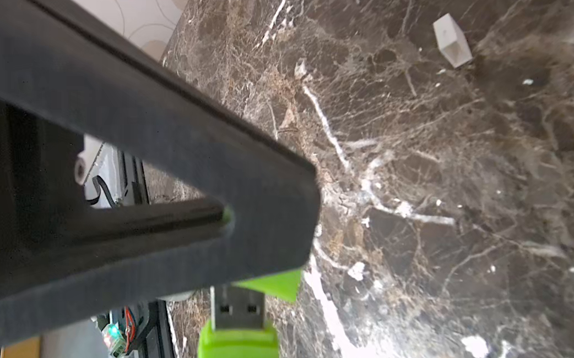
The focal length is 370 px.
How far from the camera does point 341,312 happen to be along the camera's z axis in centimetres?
20.2

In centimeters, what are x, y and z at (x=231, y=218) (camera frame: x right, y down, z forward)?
(-1.0, 0.6, 6.3)

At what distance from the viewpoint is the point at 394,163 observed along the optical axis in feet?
0.677

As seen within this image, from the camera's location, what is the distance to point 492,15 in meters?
0.192

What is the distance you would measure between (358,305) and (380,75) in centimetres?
12.3

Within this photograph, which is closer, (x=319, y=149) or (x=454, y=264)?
(x=454, y=264)

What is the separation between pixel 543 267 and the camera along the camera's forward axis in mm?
149

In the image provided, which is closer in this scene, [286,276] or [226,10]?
[286,276]

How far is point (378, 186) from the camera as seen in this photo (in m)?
0.209

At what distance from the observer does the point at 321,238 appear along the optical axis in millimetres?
226

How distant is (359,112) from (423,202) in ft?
0.227

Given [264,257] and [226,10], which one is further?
[226,10]

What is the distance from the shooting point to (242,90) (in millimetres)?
337

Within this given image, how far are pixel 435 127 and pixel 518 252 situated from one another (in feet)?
0.218

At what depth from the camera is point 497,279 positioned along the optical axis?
0.518 ft

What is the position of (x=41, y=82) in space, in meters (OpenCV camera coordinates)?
(-0.035, -0.013, 0.050)

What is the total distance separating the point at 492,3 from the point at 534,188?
0.289 ft

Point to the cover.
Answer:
(271, 286)
